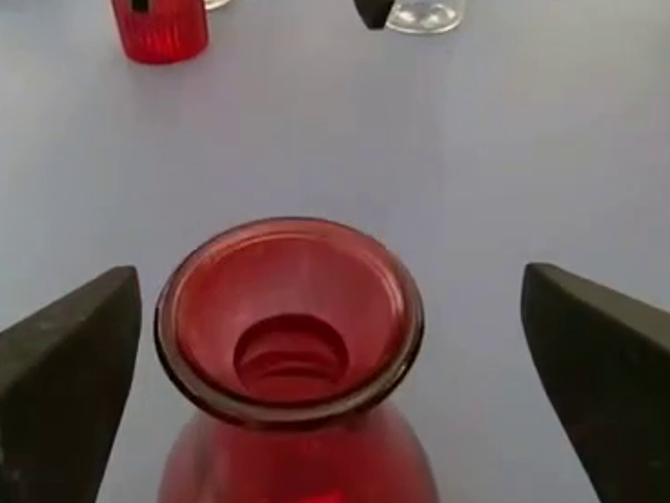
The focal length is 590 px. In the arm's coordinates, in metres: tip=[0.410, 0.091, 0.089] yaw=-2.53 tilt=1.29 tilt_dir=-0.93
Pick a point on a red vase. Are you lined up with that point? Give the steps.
Red vase: at (288, 308)
Spot straight below the gripper: (324, 295)
Error right in the image: about -0.006 m
Error up in the image: about -0.004 m
Image right, in the arm's axes = (cos(yaw), sin(yaw)) = (cos(-2.53), sin(-2.53)) = (-0.819, -0.574)
Image up, in the arm's axes = (-sin(yaw), cos(yaw)) = (0.574, -0.819)
Move = error right * image right + error up * image up = -0.006 * (-0.819, -0.574) + (-0.004) * (0.574, -0.819) = (0.003, 0.007) m
New position = tip + move = (0.410, 0.091) + (0.003, 0.007) = (0.413, 0.098) m
Length of the move = sqrt(0.003^2 + 0.007^2) = 0.008 m
Lined up (within 0.02 m)? 0.008 < 0.02, so yes
